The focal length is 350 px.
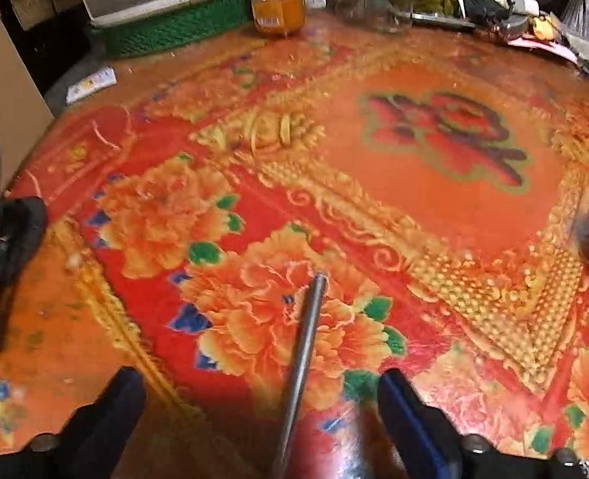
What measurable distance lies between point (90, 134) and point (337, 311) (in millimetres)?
270

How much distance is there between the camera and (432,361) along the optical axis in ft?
0.446

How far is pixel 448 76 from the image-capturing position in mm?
296

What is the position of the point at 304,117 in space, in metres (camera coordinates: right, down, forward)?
(0.009, -0.091, 0.250)

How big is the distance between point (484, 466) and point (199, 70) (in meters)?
0.382

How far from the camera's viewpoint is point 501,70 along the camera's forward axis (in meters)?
0.320

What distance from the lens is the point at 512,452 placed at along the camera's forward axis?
0.106 meters

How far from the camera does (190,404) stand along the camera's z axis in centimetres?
12.9

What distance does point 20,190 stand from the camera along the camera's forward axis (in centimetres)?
23.5

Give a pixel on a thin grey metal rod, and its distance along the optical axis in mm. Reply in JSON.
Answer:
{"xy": [293, 396], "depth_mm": 128}

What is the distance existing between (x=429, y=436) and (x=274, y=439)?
68mm

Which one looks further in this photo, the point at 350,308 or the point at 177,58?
the point at 177,58

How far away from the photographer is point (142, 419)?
12.5cm

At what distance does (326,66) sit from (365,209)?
193 mm

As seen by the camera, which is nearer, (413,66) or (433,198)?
(433,198)

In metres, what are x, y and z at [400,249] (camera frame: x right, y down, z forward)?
(0.054, 0.004, 0.173)

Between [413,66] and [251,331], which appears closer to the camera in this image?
[251,331]

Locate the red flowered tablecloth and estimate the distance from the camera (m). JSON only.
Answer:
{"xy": [441, 191], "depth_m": 0.197}

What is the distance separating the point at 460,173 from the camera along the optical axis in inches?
8.13
